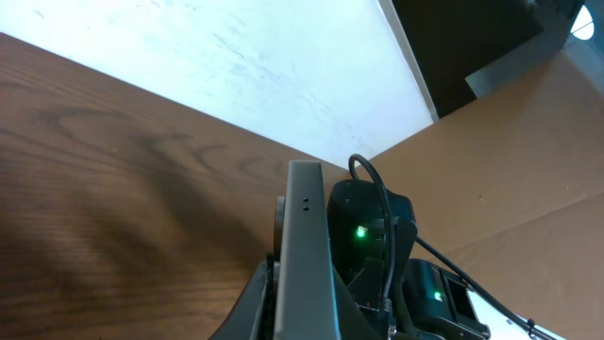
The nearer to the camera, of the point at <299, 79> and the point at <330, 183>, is the point at <299, 79>.
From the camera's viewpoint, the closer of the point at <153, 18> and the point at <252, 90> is the point at <153, 18>.
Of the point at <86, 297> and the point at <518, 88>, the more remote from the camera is the point at <518, 88>.
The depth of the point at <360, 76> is 678 mm.
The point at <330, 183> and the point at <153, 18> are 705 mm apart.
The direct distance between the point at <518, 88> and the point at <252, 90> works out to 869 mm.
